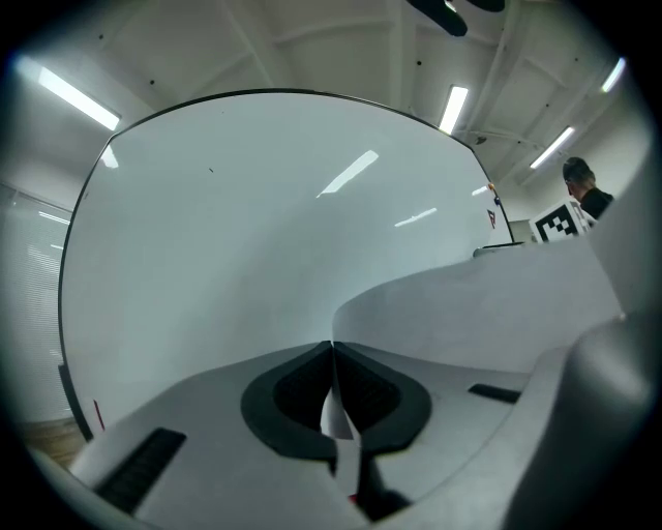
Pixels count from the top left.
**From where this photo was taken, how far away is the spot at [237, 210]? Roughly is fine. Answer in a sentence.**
The spot at [237, 210] is at a depth of 6 inches.

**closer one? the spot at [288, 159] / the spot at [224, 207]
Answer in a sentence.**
Between the spot at [288, 159] and the spot at [224, 207], the lens is nearest to the spot at [224, 207].

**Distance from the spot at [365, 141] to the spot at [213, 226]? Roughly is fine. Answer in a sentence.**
In the real scene, the spot at [213, 226] and the spot at [365, 141] are separated by 11 inches, point to point.

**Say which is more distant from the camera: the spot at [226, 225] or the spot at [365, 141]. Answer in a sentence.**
Of the spot at [226, 225] and the spot at [365, 141], the one with the larger depth is the spot at [365, 141].

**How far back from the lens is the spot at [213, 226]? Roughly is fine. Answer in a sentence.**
The camera sees the spot at [213, 226] at a depth of 6 inches.

